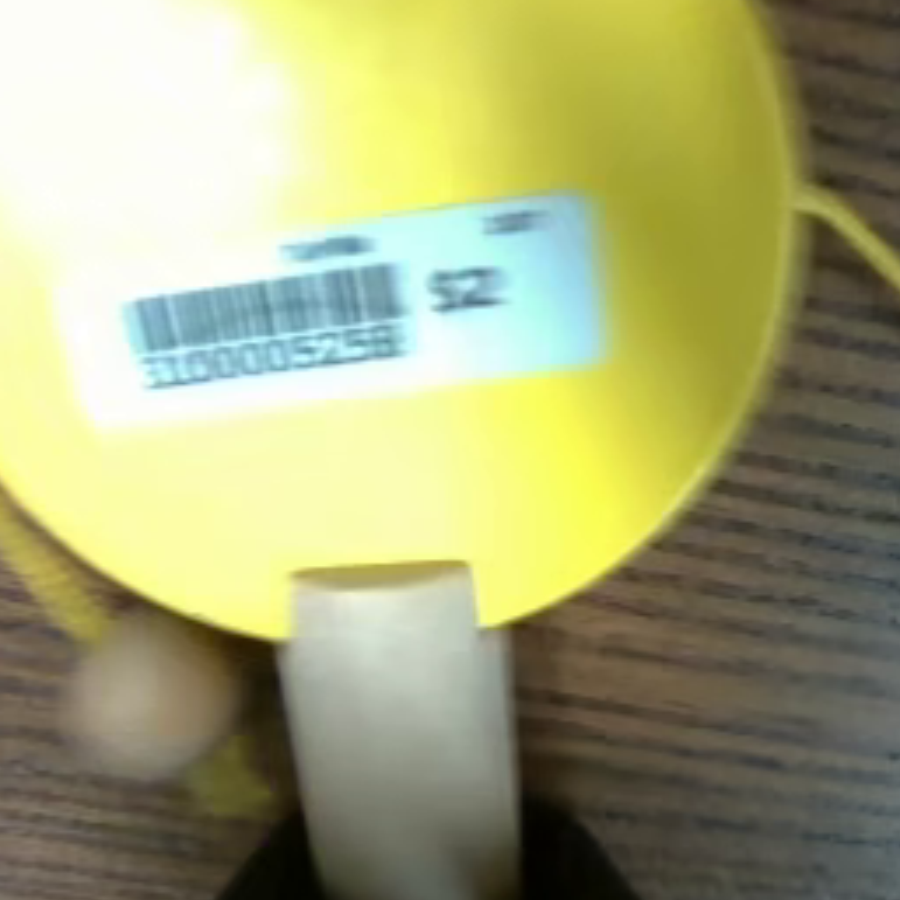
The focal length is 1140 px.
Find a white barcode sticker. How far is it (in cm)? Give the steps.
Pixel: (386, 306)
Edges: (69, 350), (596, 276)
Size in the image = √((596 − 69)² + (350 − 276)²) = 532 px
Physical size ≈ 3.2 cm
Distance from the camera = focal length × physical size / size in the image = 1140 × 3.2 / 532 = 6.9 cm
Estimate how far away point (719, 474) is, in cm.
8.0
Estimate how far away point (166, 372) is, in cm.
6.8
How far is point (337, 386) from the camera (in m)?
0.07
